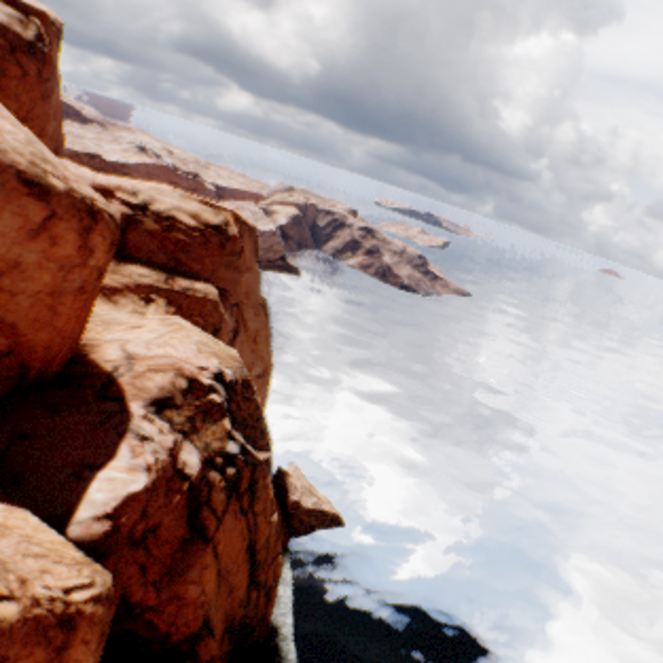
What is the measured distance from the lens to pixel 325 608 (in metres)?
42.0

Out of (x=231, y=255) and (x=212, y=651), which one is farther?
(x=231, y=255)

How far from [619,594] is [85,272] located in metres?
45.7

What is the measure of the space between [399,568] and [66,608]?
32.3 metres

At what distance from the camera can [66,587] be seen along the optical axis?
19.9 meters

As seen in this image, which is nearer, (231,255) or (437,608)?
(437,608)

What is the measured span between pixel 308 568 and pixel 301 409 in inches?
1046

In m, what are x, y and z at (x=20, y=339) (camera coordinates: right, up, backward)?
(-11.17, -0.50, -28.02)

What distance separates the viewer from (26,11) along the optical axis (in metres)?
34.4

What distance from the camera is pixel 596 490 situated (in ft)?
228

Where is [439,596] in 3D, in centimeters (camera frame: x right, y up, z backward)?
(770, -1856, -4551)

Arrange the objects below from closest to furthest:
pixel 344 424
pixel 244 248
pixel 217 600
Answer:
pixel 217 600
pixel 244 248
pixel 344 424

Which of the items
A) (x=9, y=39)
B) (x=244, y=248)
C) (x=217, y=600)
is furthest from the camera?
(x=244, y=248)

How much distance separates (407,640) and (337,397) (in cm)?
3821

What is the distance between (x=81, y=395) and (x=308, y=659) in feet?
64.4

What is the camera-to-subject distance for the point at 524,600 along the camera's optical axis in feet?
155

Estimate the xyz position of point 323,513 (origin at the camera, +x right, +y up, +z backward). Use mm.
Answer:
(-233, -13631, -50235)

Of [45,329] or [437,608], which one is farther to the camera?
[437,608]

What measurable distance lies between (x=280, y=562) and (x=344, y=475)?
21737mm

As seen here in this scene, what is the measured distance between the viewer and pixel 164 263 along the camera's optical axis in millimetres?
47531

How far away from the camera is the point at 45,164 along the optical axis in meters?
28.5

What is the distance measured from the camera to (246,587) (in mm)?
33645

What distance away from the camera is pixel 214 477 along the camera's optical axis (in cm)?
2904
